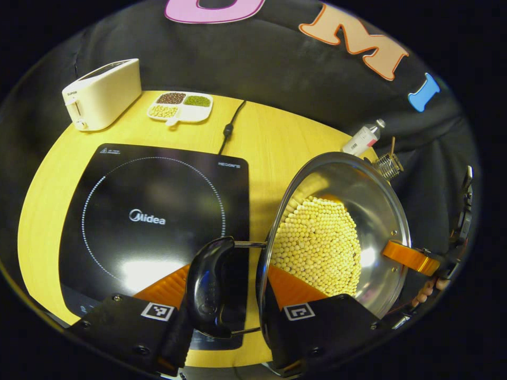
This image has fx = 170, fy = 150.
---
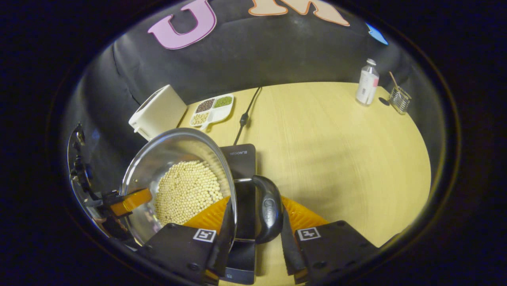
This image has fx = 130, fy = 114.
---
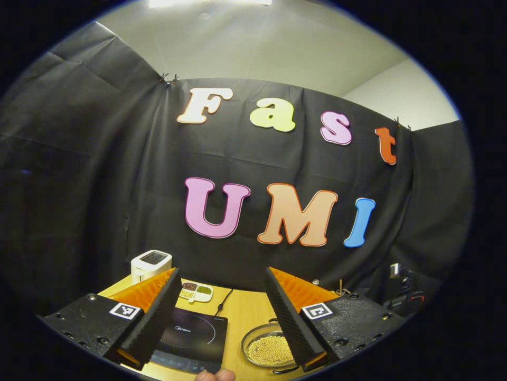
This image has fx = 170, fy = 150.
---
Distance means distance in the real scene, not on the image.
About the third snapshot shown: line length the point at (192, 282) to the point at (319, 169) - 84.7 centimetres
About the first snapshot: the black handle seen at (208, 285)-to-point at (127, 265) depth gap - 4.6 centimetres
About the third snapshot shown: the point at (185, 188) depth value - 73.1 centimetres
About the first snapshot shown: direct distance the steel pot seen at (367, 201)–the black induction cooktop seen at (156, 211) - 29.3 centimetres
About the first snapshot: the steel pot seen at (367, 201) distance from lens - 21.2 centimetres
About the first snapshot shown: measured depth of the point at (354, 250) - 20.5 centimetres
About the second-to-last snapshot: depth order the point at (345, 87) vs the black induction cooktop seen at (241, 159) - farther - the point at (345, 87)
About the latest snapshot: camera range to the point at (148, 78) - 63.1 centimetres
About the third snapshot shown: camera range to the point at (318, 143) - 74.3 centimetres
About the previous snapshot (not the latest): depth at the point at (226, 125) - 37.8 centimetres
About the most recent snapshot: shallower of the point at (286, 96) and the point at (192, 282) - the point at (192, 282)
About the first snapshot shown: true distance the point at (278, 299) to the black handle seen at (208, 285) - 4.4 centimetres
